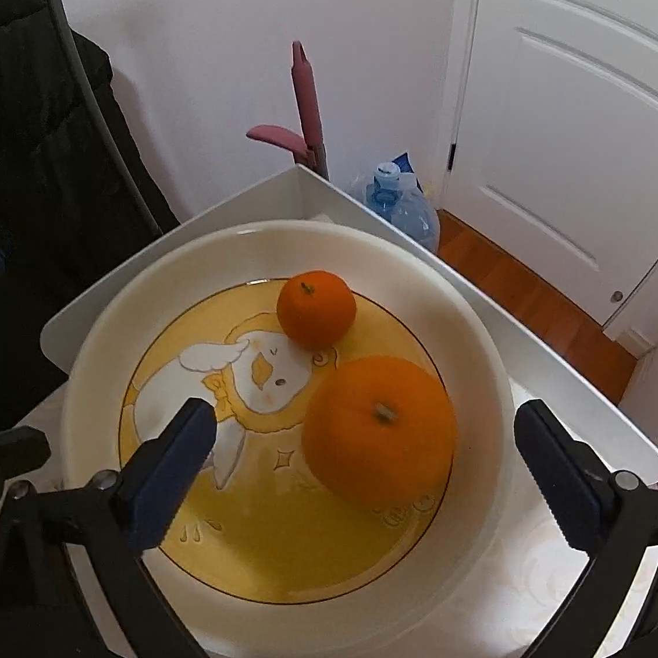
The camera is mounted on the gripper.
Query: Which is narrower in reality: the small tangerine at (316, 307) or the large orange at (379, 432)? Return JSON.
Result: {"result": "small tangerine"}
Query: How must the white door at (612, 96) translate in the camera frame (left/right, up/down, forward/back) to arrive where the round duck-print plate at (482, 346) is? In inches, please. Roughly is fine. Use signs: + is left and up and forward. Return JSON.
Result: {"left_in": 22, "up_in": -20, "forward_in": -18}
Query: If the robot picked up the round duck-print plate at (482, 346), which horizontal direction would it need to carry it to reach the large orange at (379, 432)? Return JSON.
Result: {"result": "left"}
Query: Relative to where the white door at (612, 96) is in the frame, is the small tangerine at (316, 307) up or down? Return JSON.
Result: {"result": "down"}
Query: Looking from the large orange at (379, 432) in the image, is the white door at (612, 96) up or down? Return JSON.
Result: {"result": "up"}
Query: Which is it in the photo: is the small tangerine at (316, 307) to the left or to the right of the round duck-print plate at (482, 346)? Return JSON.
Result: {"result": "left"}
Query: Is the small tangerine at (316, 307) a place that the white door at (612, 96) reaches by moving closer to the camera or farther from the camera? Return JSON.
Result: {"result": "closer"}
